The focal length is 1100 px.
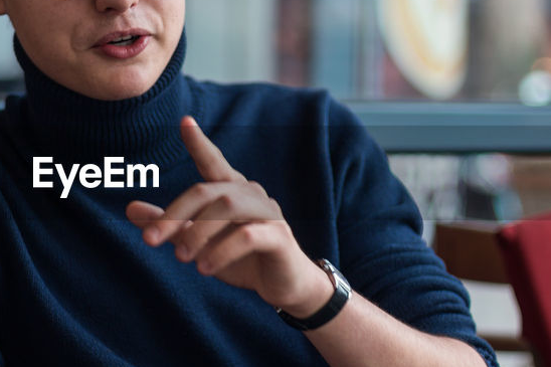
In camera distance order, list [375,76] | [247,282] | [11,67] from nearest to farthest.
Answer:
[247,282], [11,67], [375,76]

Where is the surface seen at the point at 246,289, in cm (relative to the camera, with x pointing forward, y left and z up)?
(104, 3, -10)

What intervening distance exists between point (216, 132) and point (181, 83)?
7 cm

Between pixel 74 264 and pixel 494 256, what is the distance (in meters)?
1.09

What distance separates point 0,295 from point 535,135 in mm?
1355

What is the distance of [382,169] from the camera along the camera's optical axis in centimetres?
129

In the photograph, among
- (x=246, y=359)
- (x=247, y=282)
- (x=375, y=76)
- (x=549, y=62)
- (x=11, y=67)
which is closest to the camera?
(x=247, y=282)

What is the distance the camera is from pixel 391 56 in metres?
6.17

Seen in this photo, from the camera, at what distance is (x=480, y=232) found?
2052 millimetres

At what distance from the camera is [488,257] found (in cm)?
205

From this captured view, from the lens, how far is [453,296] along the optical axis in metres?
1.23

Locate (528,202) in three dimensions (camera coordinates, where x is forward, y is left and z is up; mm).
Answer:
(2600, -586, -44)

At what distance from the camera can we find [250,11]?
6.56m

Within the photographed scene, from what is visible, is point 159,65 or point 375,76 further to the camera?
point 375,76

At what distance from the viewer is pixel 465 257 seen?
6.77 feet

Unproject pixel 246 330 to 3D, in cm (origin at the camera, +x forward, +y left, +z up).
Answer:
(117, 3, -16)

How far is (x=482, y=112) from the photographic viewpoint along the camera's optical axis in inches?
83.9

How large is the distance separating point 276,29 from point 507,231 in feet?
16.9

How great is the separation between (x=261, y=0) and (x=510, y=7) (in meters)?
1.43

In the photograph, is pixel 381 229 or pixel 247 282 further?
pixel 381 229

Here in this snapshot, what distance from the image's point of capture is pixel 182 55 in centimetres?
115

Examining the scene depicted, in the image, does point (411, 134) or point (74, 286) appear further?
point (411, 134)

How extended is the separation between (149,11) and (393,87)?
201 inches
